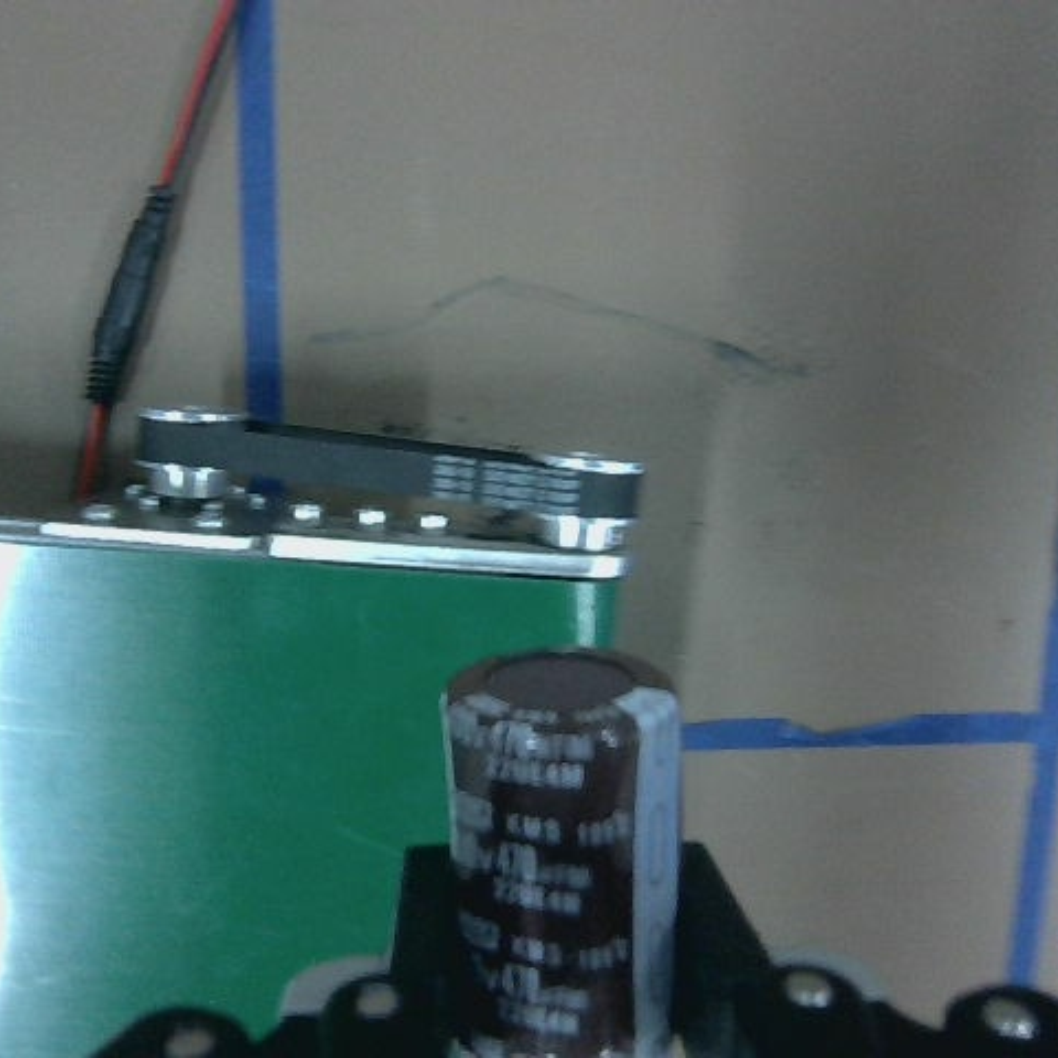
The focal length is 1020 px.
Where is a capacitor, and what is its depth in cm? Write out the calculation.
Location: (558, 737)
Endpoints: (450, 854), (677, 854)
Size in the image = 677 - 450 = 227 px
Actual size ≈ 2.9 cm
Depth = focal length · actual size / size in the image = 1020 · 2.9 / 227 = 13.0 cm
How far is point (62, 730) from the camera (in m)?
0.223
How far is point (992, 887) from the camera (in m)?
0.319
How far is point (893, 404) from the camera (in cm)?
28.9
